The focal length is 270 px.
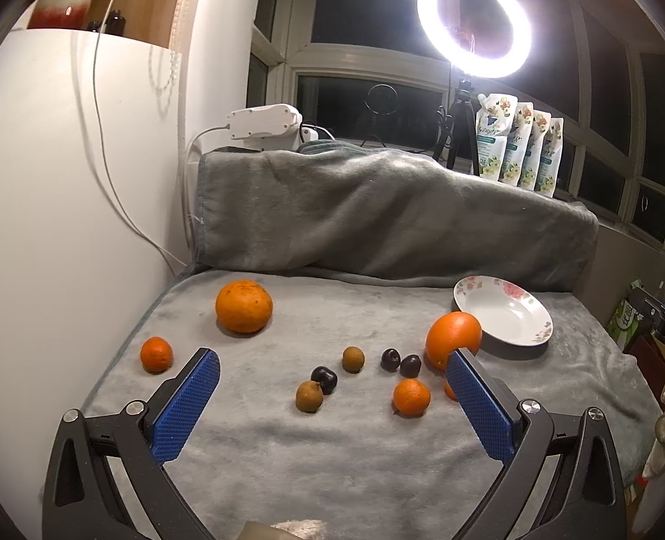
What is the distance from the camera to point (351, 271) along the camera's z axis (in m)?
0.459

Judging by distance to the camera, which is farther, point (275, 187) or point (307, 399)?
point (275, 187)

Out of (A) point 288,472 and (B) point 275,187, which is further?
(B) point 275,187

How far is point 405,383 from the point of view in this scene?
23.7 cm

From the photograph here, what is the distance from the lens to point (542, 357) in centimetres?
28.7

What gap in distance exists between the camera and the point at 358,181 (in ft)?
1.226

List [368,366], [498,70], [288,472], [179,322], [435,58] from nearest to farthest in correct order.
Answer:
[288,472]
[368,366]
[179,322]
[498,70]
[435,58]

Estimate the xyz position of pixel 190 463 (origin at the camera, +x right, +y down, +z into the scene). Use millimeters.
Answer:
(-120, 162, 159)

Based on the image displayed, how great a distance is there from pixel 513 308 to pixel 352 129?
1010mm

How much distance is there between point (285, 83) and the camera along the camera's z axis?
90.4cm

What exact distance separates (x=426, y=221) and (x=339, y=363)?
0.254 m

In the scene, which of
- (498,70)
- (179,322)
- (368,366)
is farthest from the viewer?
(498,70)

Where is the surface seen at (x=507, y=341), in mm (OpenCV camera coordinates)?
(221, 90, 280)

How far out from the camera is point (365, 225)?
1.316ft

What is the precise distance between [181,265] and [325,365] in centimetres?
31.3

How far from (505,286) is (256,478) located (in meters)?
0.465

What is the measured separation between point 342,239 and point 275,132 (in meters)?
0.195

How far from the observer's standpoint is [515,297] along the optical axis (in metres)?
0.392

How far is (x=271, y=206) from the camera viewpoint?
15.66 inches

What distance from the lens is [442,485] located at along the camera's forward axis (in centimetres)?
15.7

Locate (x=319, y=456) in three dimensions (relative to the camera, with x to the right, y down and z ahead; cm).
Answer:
(-1.1, 15.7, 18.7)

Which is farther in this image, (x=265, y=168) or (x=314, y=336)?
(x=265, y=168)

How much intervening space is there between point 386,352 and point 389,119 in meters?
1.086
